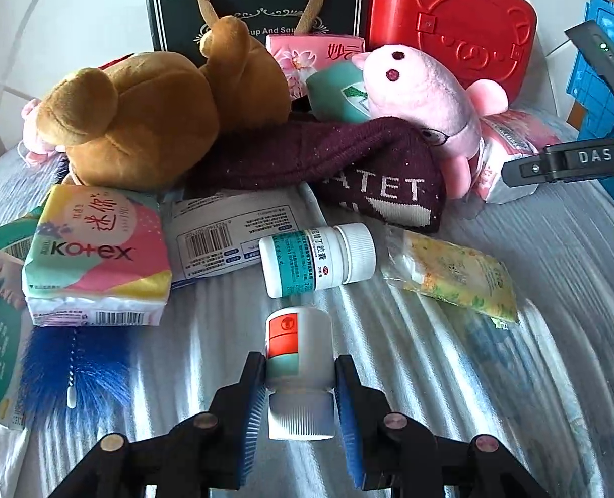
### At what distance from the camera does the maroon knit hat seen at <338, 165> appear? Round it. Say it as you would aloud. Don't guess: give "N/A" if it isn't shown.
Nineteen centimetres

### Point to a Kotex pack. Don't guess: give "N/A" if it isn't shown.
<95, 256>

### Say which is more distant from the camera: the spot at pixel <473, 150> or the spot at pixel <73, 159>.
The spot at pixel <473, 150>

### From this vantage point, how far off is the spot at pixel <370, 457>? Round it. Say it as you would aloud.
Six centimetres

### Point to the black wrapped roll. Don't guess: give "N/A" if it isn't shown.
N/A

